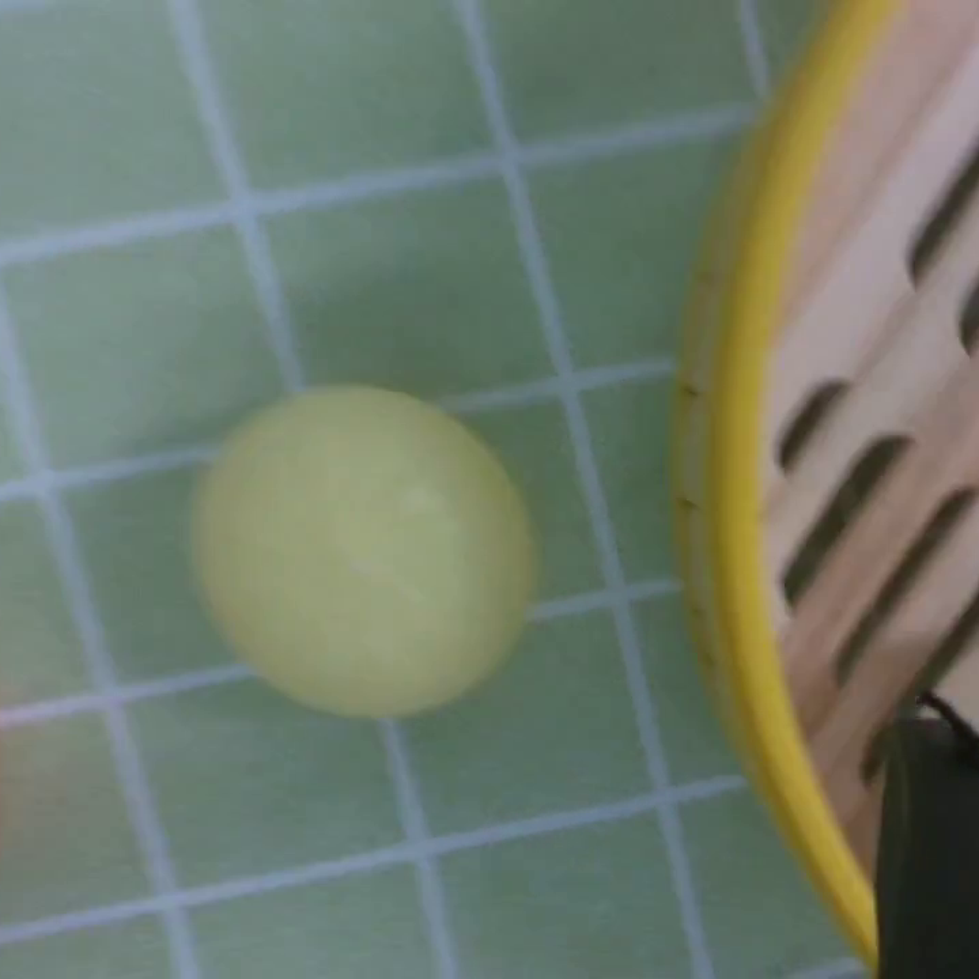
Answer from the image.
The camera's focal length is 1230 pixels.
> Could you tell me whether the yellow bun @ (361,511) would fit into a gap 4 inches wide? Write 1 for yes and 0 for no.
1
